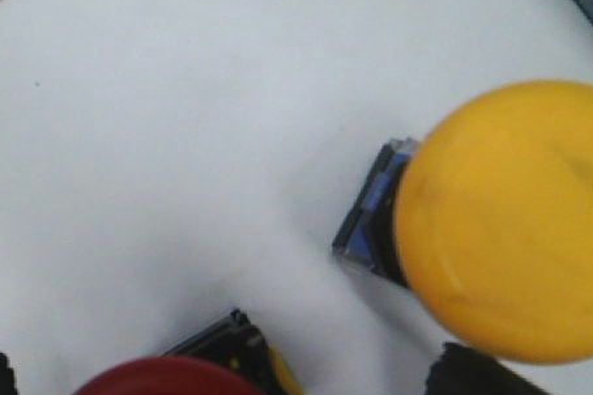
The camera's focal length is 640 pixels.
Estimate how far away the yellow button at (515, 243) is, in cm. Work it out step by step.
True size ≈ 3.7 cm
Edges: (515, 84), (515, 359)
Size in pixels = 359 − 84 = 275 px
Distance from the camera = focal length × true size ÷ size in pixels = 640 × 3.7 ÷ 275 = 8.6 cm
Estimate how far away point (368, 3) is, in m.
0.160
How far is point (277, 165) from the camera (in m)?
0.161
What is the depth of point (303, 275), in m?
0.160
